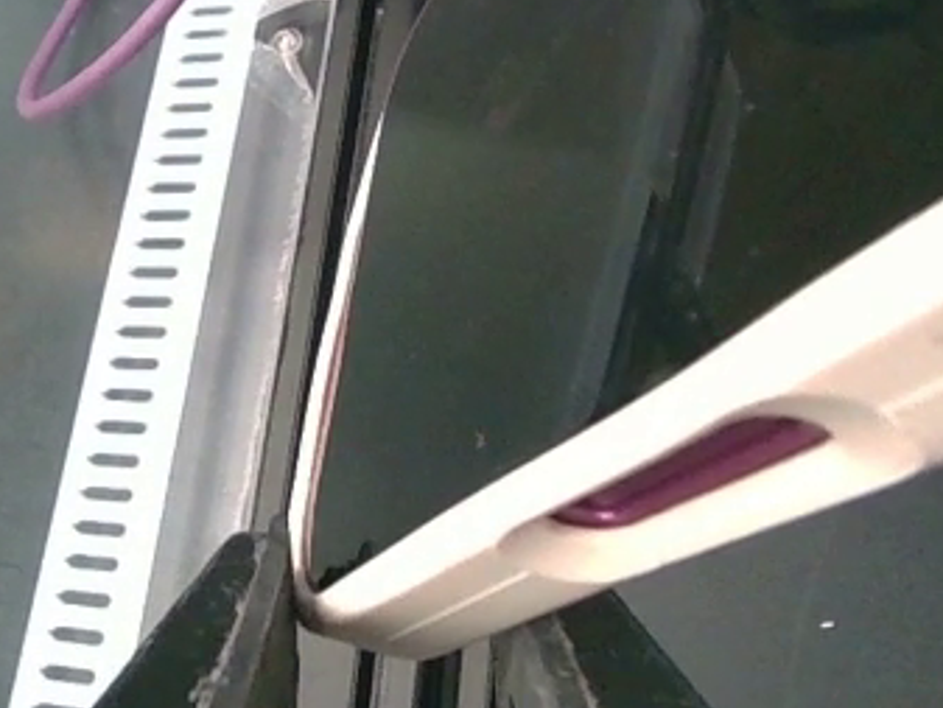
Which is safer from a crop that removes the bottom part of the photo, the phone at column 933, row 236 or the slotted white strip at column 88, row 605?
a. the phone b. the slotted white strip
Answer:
a
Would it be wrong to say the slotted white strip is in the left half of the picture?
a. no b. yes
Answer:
a
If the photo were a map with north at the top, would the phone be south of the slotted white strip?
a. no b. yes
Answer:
a
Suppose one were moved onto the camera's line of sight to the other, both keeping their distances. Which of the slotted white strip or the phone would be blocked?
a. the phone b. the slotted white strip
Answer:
b
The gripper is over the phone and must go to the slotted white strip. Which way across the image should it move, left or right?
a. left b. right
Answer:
a
